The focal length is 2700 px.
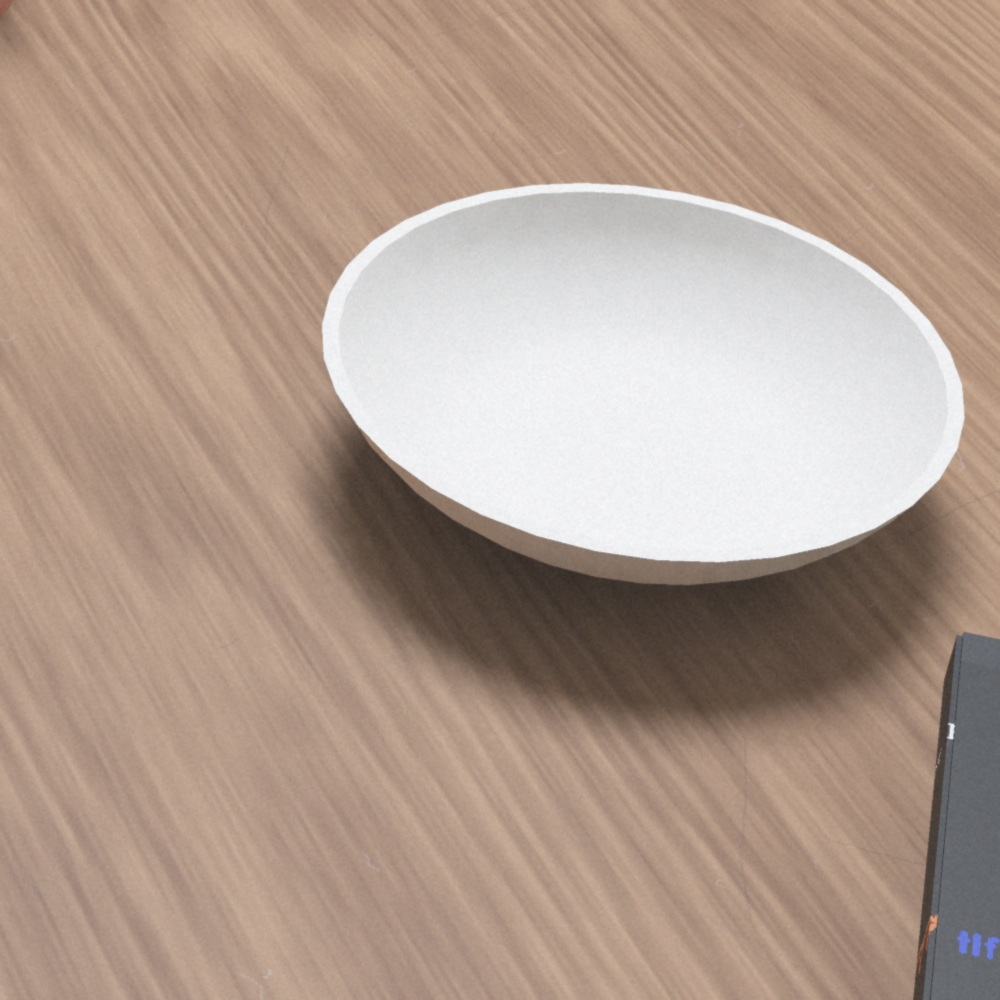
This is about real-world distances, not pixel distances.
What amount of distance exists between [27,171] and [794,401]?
6.85 inches

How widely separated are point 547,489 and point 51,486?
0.301 feet

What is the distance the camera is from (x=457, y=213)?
536 millimetres

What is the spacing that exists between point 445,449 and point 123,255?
3.67 inches

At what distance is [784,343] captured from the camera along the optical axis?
1.770 feet

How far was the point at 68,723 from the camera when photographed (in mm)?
447

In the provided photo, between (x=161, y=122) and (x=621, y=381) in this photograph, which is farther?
(x=161, y=122)

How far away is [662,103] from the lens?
2.075ft

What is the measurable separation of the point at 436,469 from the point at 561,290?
0.209 ft

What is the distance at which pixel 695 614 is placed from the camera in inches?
19.17

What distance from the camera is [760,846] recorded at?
44.2cm

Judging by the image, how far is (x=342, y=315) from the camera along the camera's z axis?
19.80 inches

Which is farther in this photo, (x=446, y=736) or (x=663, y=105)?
(x=663, y=105)

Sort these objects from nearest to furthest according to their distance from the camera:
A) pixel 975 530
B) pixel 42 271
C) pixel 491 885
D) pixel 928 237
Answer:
pixel 491 885 < pixel 975 530 < pixel 42 271 < pixel 928 237

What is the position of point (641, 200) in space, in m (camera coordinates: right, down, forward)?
(0.029, -0.061, 0.548)

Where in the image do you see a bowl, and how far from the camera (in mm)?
(641,381), 535 mm

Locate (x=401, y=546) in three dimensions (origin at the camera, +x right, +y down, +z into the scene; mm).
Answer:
(-18, 9, 493)

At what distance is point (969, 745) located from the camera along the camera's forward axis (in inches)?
17.70
